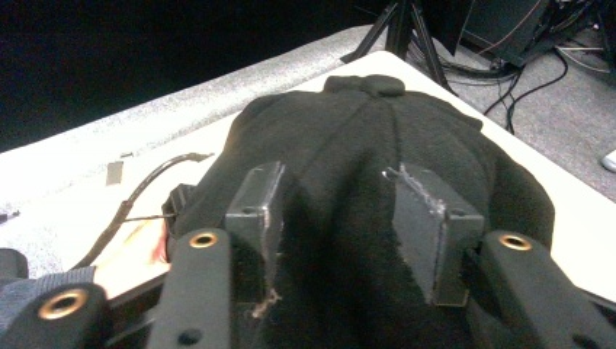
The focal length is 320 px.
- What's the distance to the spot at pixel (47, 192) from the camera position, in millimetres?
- 1030 mm
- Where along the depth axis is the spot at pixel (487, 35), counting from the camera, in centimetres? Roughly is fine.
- 140 cm
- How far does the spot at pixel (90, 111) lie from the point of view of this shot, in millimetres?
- 1149 mm
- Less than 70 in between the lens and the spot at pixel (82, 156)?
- Yes
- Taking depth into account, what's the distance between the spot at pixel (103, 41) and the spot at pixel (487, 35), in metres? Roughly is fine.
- 1.52 m
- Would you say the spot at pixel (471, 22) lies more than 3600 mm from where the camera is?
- No
